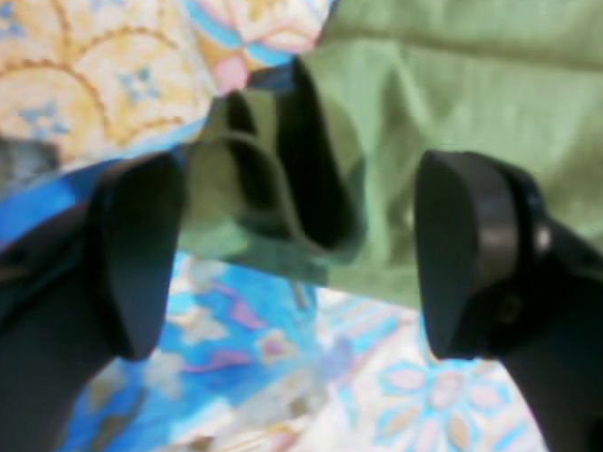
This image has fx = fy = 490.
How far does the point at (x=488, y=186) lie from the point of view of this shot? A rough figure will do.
~81 mm
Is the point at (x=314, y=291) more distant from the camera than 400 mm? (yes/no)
no
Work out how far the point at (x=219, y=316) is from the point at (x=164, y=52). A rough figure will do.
~85 mm
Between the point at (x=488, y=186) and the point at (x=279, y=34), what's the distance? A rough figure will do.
~103 mm
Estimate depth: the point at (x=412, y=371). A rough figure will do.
~187 mm
